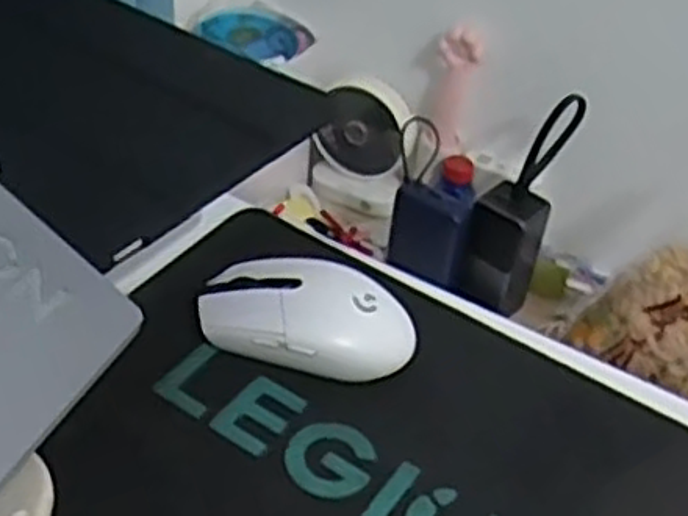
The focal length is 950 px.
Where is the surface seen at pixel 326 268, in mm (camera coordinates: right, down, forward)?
(-9, 5, 495)

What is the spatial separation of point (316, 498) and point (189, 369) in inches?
3.82

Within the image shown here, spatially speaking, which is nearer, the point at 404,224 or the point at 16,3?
the point at 16,3

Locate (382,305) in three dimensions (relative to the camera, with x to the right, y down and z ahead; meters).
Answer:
(0.019, 0.024, 0.485)

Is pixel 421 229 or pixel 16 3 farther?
pixel 421 229

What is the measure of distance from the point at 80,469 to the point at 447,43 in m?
0.587

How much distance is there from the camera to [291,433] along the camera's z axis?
45.8cm

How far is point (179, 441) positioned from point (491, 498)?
0.149m

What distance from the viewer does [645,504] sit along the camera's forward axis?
1.472 ft

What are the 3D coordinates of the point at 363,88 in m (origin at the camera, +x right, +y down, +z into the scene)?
(0.019, -0.167, 0.937)

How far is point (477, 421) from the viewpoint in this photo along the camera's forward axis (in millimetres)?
475

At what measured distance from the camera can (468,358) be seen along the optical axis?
503 mm

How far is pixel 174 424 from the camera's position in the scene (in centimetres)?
45.7

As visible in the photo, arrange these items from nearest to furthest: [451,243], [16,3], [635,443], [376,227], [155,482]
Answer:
[155,482]
[635,443]
[16,3]
[451,243]
[376,227]

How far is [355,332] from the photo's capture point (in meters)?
0.471

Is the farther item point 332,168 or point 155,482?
point 332,168

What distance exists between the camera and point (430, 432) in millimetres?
467

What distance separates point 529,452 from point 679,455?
0.074 m

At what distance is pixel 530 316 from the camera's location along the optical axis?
923 millimetres

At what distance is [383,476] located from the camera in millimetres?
446

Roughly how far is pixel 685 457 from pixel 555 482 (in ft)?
0.225

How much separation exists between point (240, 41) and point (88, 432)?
1.967 ft

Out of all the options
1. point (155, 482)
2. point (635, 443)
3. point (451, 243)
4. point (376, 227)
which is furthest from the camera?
point (376, 227)
